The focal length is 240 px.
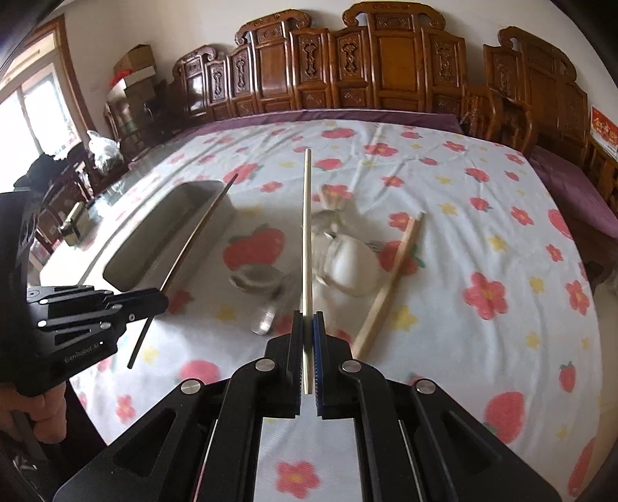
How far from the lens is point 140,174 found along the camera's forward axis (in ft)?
2.126

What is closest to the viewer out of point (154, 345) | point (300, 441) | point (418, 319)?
point (300, 441)

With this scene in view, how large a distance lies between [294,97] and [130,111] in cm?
136.1

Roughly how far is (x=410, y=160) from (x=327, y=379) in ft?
1.356

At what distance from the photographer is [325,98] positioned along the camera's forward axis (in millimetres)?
1058

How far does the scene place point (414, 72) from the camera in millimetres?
781

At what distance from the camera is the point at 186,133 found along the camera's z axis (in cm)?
137.2

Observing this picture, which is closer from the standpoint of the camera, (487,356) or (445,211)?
(487,356)

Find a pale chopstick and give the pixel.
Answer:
(307, 232)

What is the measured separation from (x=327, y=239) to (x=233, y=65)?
158.9 cm

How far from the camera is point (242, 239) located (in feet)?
0.993

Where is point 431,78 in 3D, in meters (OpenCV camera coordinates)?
(0.584, -0.861, 0.760)

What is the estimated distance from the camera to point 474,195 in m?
0.289

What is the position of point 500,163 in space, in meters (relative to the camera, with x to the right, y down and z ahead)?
(0.409, -0.207, 0.348)

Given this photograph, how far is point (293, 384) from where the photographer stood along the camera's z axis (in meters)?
0.074

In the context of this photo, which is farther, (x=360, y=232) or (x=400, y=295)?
(x=360, y=232)

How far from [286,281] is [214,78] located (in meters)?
1.714

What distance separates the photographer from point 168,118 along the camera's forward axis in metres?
1.443
